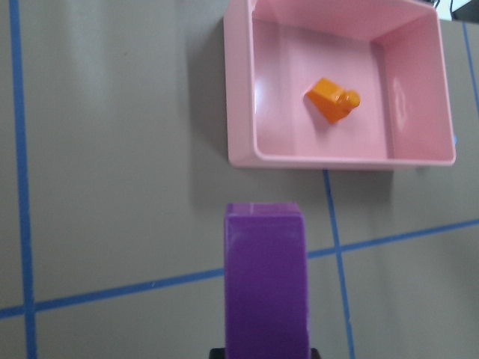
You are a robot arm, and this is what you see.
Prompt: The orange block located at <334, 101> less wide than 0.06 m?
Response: Yes

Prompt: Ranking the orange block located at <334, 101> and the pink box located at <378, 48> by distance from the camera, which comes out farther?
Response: The pink box, by depth.

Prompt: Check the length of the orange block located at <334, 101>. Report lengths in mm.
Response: Approximately 67 mm.

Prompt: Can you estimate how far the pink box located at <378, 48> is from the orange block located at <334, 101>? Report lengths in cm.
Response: About 19 cm.

